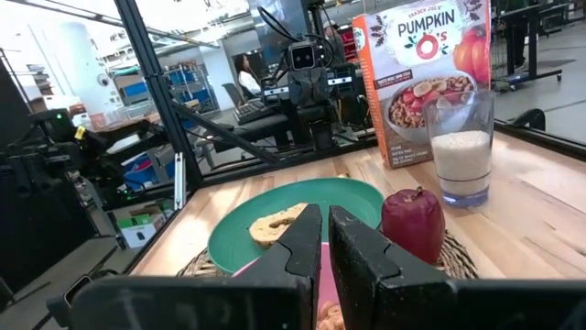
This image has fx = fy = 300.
I want the one farther from the camera, the spot at (545,47) or the spot at (200,265).
The spot at (545,47)
From the camera, how far is the spot at (27,81)? Roughly is fine.
Approx. 3.2 meters
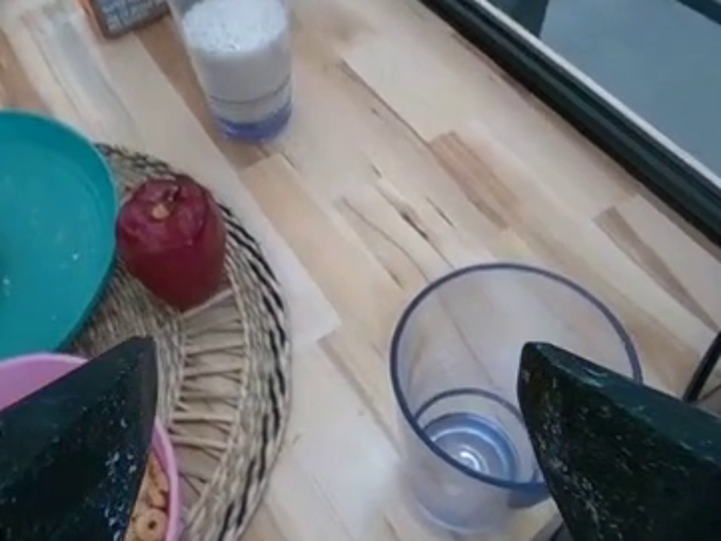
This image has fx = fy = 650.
I want the one farther from the camera, the spot at (634,158) or the spot at (94,422).
The spot at (634,158)
